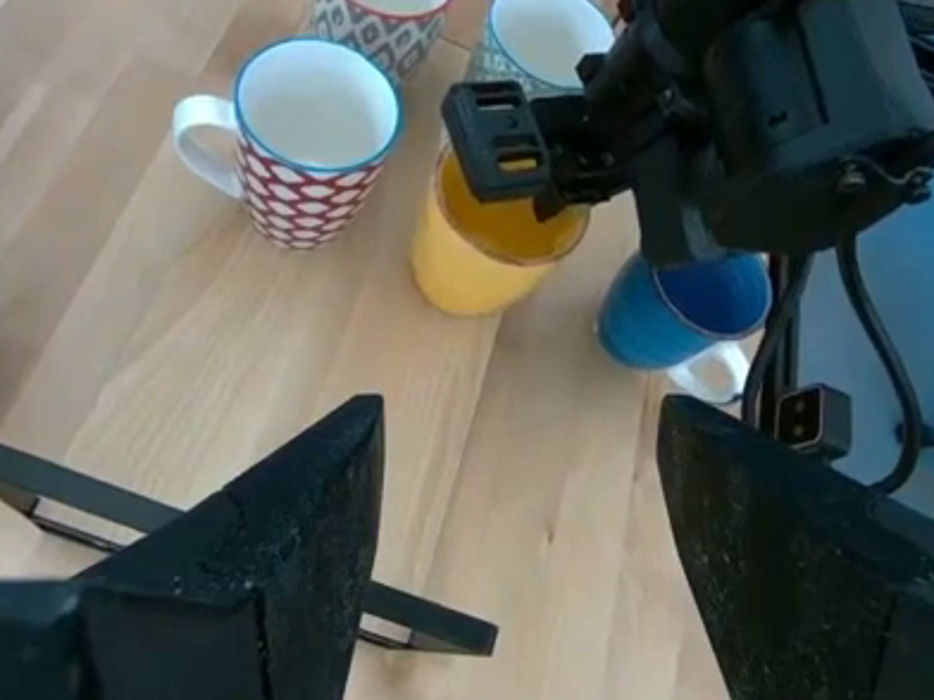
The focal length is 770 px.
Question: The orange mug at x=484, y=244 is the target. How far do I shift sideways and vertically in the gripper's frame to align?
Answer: 1 centimeter to the right, 7 centimeters down

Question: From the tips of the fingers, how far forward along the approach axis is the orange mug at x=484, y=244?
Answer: approximately 32 centimeters

